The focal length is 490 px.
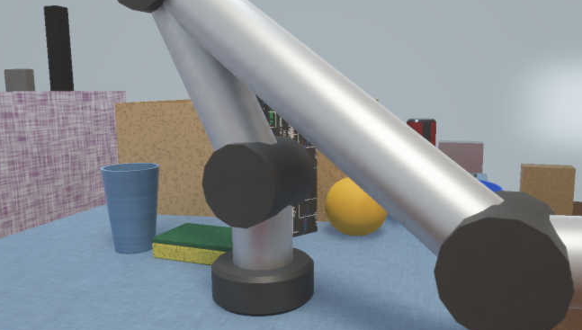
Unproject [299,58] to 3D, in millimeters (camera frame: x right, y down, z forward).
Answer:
(7, -77, 359)

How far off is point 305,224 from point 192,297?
0.221 metres

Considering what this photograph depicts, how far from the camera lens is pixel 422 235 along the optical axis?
1.002ft

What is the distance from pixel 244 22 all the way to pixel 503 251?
24.8 cm

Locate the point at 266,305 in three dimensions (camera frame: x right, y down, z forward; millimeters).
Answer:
(-20, 117, 413)

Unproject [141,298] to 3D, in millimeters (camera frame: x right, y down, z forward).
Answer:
(-136, 123, 459)

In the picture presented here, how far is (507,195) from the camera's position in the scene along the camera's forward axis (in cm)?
31.3

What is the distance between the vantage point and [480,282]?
0.269 m

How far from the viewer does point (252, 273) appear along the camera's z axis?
0.420m

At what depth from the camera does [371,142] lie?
0.319 metres

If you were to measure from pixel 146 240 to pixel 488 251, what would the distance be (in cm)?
42.9

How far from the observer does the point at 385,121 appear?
0.326m

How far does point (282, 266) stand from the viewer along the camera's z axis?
43.4cm

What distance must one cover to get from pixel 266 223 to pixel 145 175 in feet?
0.695

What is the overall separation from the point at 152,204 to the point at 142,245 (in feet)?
0.159

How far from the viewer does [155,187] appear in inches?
23.18

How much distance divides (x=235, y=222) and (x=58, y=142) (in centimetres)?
90.1

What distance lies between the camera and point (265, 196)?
398 mm
